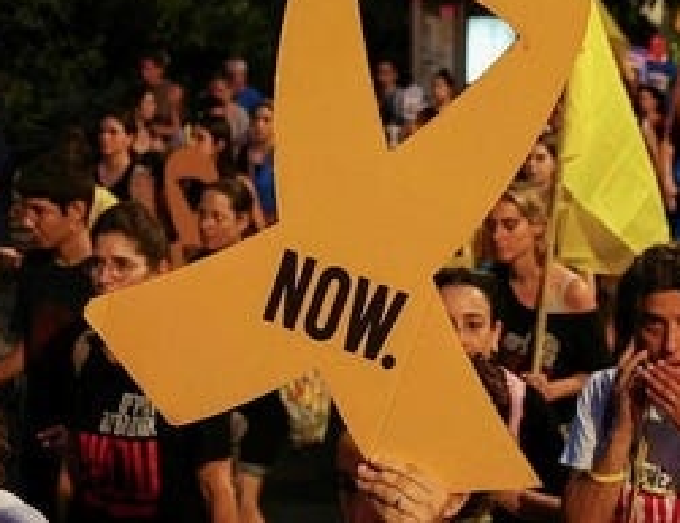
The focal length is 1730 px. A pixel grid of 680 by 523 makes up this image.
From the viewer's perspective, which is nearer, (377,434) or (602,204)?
(377,434)

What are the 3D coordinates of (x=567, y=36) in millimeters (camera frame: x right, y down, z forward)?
(298, -295, 2247)

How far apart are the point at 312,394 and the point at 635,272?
228 cm

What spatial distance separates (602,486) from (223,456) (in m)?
1.15

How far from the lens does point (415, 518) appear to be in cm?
226

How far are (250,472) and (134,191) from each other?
4.52 m

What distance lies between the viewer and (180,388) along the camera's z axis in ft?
8.07

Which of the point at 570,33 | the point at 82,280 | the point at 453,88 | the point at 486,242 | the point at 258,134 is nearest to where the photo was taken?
the point at 570,33

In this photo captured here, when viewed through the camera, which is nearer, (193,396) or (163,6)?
(193,396)

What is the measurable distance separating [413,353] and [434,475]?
0.17 meters

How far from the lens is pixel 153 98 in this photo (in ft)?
39.5

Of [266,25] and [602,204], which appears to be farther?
[266,25]

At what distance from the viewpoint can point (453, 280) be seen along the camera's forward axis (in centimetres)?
404

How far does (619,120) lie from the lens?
6.32 meters

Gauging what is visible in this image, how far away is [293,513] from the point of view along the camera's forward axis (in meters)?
7.50

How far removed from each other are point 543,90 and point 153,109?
9.77m

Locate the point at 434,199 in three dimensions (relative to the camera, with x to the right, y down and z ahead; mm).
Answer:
(130, -85, 2363)

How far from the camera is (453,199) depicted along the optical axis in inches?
92.6

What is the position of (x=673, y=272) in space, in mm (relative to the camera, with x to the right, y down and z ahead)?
(648, 22, 3330)

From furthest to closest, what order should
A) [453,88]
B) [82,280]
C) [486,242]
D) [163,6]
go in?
[163,6] > [453,88] > [486,242] > [82,280]

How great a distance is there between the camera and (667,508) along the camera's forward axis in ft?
11.2

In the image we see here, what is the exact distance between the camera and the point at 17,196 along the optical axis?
205 inches

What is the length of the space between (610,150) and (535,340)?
139 centimetres
